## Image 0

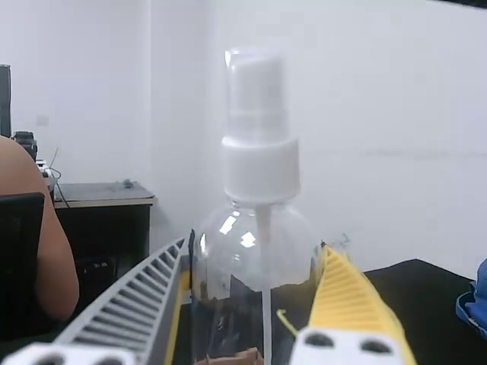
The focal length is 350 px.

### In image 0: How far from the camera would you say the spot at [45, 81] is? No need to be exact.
Roughly 1976 millimetres.

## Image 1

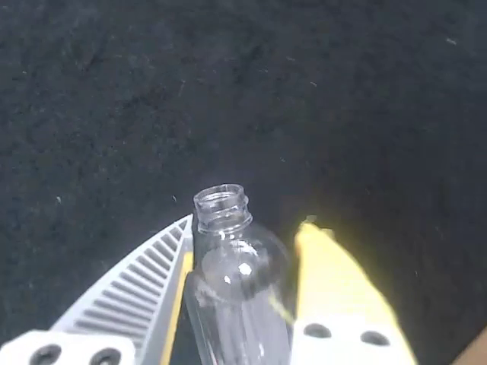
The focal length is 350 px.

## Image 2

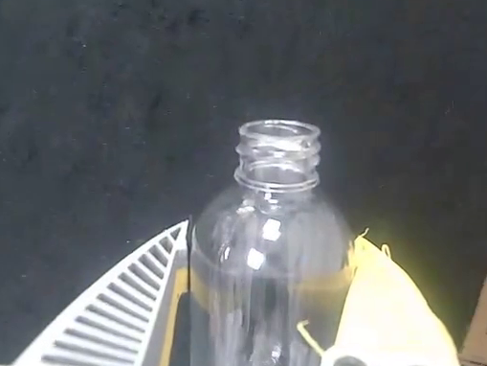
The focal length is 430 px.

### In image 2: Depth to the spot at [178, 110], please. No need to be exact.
Roughly 238 millimetres.

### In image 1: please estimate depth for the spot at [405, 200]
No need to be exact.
Roughly 174 millimetres.

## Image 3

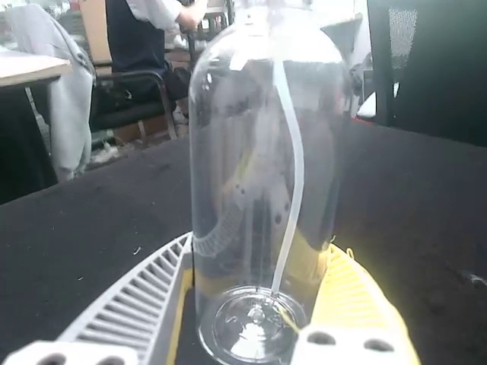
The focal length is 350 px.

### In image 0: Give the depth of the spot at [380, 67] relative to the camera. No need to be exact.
Roughly 985 millimetres.

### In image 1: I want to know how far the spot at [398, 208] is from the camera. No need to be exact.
Roughly 174 millimetres.

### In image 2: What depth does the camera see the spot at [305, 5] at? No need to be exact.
Roughly 262 millimetres.

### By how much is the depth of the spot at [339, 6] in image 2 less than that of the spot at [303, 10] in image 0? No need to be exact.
984 millimetres.

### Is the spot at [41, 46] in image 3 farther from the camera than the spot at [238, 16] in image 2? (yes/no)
Yes.

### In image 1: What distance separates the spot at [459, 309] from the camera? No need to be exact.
Roughly 181 millimetres.

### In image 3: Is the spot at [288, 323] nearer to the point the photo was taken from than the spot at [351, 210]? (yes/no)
Yes.

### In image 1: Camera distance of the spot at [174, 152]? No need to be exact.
Roughly 157 millimetres.

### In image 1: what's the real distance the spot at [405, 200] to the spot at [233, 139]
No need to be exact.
Roughly 92 millimetres.

